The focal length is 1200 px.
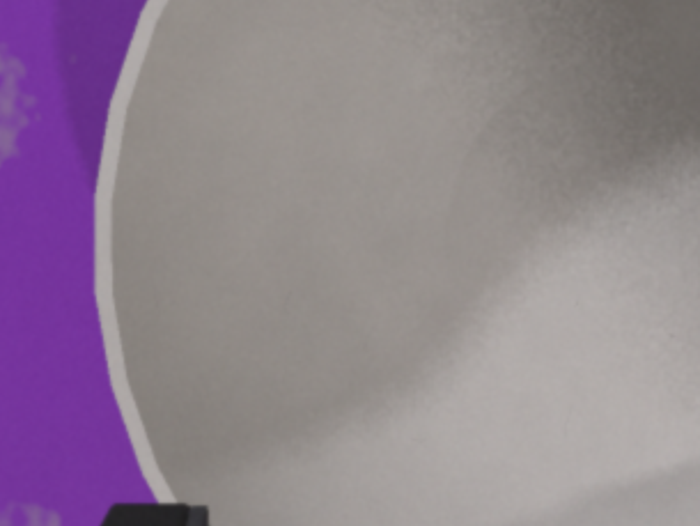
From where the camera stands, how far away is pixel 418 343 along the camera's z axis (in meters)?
0.25

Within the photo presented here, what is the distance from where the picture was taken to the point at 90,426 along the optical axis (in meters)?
0.27

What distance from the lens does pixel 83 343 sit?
0.892ft

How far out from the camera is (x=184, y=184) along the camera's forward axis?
0.735ft

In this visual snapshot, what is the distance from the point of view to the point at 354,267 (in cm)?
25.0

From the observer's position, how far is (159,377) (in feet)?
0.71

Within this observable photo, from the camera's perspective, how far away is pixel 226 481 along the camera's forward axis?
222mm

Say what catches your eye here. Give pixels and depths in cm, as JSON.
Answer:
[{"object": "bowl", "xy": [639, 253], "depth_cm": 24.5}]
